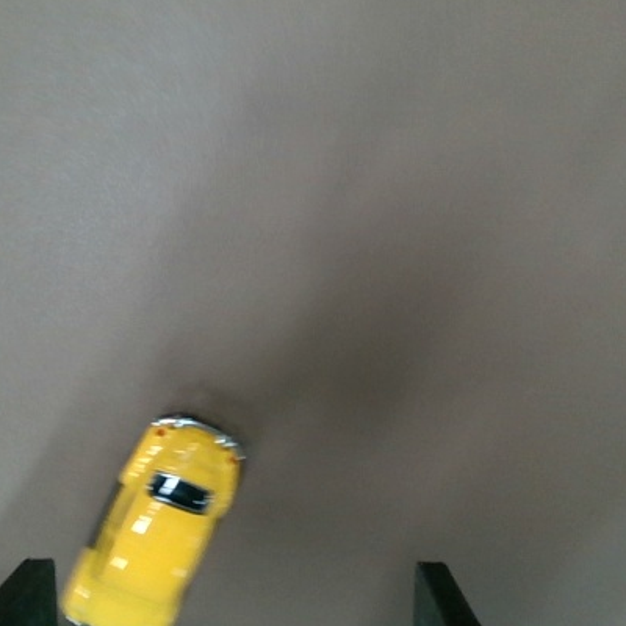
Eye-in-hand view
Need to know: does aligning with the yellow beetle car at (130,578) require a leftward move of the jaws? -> Yes
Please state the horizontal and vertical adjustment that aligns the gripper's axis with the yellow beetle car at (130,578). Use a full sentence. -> To line the gripper up with the yellow beetle car at (130,578) in its own frame, it should move 0.050 metres to the left and 0.042 metres down.
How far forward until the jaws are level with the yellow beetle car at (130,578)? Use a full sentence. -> For the fingertips to be even with the yellow beetle car at (130,578), the arm must advance 0.083 metres.
